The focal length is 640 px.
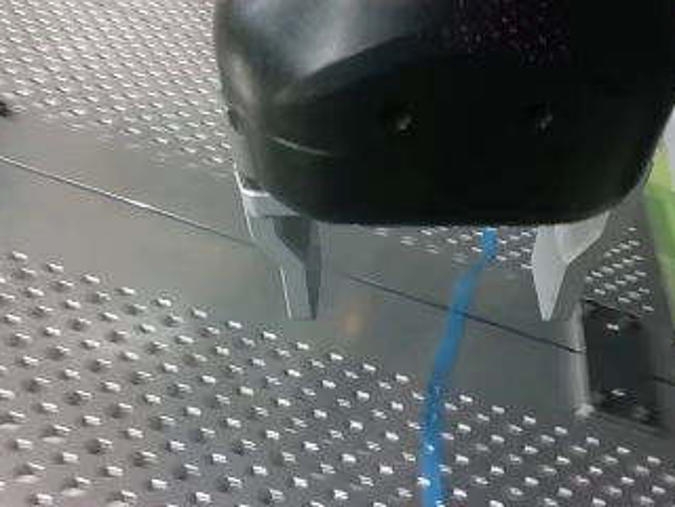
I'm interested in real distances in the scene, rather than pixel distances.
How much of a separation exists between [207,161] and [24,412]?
220mm

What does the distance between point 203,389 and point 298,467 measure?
0.062 meters

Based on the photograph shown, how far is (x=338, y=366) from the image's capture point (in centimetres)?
35.8

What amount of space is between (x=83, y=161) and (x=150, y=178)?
0.138 feet

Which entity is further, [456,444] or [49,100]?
[49,100]

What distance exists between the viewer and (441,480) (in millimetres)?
321

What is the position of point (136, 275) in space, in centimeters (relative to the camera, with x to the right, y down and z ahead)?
(-11.3, 1.3, 37.0)

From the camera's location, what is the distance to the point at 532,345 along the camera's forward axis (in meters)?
0.410

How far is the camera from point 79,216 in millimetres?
393

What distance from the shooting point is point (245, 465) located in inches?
11.90

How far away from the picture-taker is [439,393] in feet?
1.188

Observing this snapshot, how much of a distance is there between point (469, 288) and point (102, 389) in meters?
0.239

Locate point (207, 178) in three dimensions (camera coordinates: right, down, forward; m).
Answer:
(-0.088, -0.051, 0.448)

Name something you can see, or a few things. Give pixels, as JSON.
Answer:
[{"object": "blue cable", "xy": [444, 370]}]

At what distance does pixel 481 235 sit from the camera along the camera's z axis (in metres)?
0.483

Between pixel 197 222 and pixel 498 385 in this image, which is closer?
pixel 498 385

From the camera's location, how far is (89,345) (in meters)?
0.333

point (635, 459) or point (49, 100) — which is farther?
point (49, 100)
